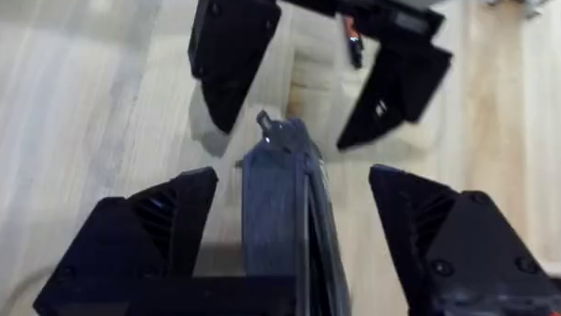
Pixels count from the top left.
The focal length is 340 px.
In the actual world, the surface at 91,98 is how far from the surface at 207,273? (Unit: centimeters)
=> It's about 18.1 centimeters.
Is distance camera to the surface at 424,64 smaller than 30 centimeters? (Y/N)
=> Y.
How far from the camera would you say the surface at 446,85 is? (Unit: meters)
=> About 0.403 meters.
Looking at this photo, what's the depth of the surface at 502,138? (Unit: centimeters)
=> That's 41.3 centimeters.
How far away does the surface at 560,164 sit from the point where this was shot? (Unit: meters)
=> Its depth is about 0.432 meters.
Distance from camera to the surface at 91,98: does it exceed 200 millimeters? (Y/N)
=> Y.
